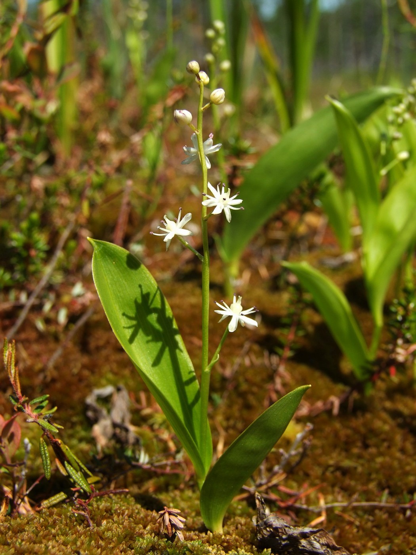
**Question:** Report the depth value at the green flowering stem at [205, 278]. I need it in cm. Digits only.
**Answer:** 13.5

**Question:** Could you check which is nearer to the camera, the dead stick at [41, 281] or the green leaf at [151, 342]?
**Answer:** green leaf

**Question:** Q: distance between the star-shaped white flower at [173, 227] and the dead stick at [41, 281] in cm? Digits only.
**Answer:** 9.2

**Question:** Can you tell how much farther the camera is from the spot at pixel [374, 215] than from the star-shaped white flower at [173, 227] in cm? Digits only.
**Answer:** 6.8

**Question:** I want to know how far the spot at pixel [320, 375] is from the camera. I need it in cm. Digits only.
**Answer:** 21.1

